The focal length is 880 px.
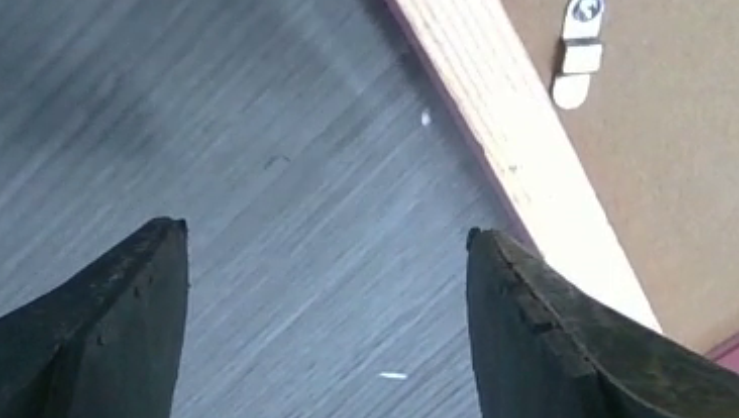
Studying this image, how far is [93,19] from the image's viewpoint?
5.72 inches

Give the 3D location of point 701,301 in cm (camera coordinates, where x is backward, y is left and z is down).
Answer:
(-22.2, -8.2, 2.3)

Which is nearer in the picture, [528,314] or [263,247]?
[528,314]

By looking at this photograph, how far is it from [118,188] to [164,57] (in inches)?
1.12

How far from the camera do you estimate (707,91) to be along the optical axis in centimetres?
18.5

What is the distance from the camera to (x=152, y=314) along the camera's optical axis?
12.0 cm

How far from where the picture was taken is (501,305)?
0.117 m

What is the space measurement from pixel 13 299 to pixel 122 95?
4.9cm

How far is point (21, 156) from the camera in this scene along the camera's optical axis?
155 millimetres

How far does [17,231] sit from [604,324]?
113mm

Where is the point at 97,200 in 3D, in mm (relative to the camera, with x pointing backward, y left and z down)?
(-165, 52, -2)

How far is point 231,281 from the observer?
0.184 m

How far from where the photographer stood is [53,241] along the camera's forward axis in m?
0.167

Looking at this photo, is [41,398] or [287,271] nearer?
[41,398]

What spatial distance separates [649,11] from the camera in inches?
6.72

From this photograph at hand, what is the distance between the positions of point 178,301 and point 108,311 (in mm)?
41

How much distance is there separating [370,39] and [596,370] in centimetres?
9.2

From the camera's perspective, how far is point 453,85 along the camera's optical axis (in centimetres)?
15.6

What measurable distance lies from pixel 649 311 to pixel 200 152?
0.110m

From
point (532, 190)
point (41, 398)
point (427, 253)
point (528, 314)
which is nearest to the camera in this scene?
point (41, 398)

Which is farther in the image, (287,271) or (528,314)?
(287,271)

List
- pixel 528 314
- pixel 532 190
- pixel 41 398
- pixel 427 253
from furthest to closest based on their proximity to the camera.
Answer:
pixel 427 253 > pixel 532 190 > pixel 528 314 > pixel 41 398

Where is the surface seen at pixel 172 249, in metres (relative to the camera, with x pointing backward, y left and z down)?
(-0.135, 0.030, 0.006)
